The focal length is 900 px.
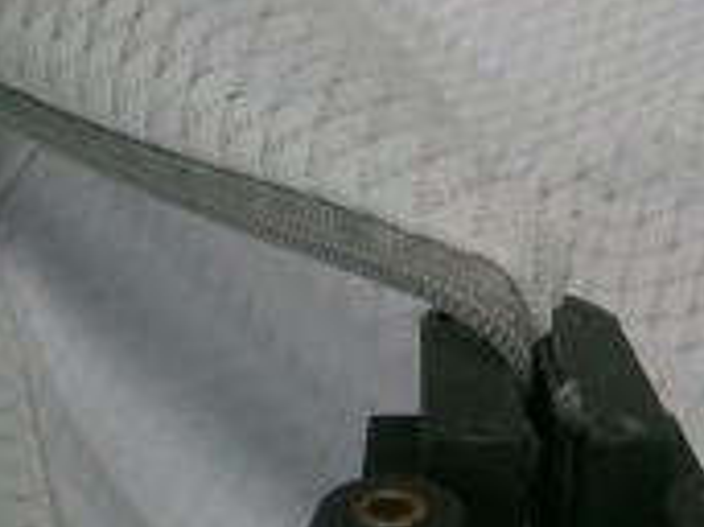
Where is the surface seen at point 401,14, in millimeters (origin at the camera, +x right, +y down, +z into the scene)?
(11, -54, 199)

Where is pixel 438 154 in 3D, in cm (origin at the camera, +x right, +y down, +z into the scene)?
(1.0, -1.2, 10.1)

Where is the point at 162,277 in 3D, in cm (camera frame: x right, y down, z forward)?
(-3.4, 0.3, 17.2)

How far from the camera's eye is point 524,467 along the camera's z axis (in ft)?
0.252

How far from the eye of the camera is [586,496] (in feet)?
0.247

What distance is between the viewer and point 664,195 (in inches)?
6.42

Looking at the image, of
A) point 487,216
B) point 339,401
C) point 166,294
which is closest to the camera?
point 487,216

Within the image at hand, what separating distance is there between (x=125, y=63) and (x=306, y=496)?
69 millimetres

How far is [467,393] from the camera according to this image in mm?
85

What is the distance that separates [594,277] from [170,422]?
80mm

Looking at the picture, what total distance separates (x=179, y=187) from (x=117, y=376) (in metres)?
0.065

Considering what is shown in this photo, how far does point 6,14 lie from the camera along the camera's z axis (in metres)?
0.126

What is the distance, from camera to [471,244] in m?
0.096

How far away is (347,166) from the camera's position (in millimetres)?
100

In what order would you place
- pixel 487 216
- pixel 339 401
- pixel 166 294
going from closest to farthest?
1. pixel 487 216
2. pixel 339 401
3. pixel 166 294

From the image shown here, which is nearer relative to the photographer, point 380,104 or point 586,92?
point 380,104

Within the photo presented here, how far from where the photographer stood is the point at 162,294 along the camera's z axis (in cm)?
17.1

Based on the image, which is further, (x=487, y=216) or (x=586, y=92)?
(x=586, y=92)

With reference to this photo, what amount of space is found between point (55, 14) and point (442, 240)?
5.9 cm

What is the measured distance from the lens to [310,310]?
151mm

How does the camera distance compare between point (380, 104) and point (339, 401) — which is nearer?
point (380, 104)

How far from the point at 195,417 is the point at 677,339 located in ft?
0.280

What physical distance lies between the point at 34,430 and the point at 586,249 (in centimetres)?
10.3
